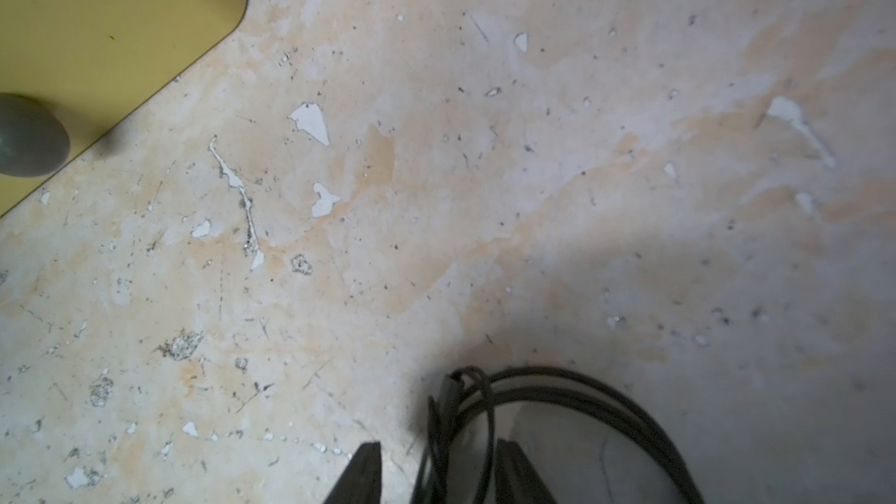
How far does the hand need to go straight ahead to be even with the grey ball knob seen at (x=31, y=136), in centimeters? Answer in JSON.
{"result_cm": 7.2}
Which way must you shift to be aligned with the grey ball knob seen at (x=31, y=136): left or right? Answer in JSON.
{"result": "left"}
